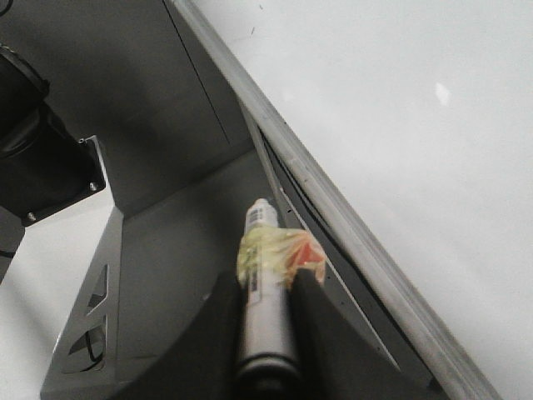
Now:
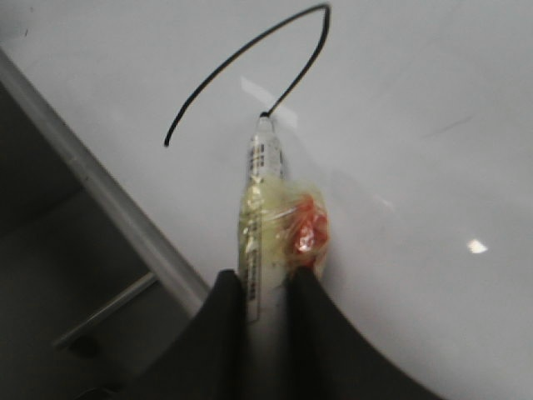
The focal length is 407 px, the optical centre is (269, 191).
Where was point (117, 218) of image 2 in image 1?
[336, 225]
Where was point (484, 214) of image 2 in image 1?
out of view
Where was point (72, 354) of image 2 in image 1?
hidden
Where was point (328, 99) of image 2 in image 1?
out of view
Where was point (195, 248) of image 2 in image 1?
[426, 275]
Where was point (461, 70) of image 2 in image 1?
out of view
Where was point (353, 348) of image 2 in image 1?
on the gripper
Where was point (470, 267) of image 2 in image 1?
out of view
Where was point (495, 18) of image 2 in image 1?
out of view
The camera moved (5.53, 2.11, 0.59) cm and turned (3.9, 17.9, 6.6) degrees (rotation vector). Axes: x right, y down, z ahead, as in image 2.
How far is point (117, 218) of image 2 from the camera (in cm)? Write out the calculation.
In image 1: (336, 225)
Lens distortion: small
Without the rotation = (336, 225) rotated by (-3.9, -17.9, -6.6) degrees = (213, 252)
Disparity in x = 213 - 117 = 96 px
Pixels from centre = 213 - 269 = -56 px
Depth = (focal length * move right - pixels from centre * move ahead) / disparity = (407 * 5.53 - (-56) * 0.59) / 96 = (2250.71 - (-33.04)) / 96 = 2283.75 / 96 = 23.8 cm
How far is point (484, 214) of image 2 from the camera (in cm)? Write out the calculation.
In image 1: out of view, so can't triangulate
Estimated depth ≈ 13.9 cm
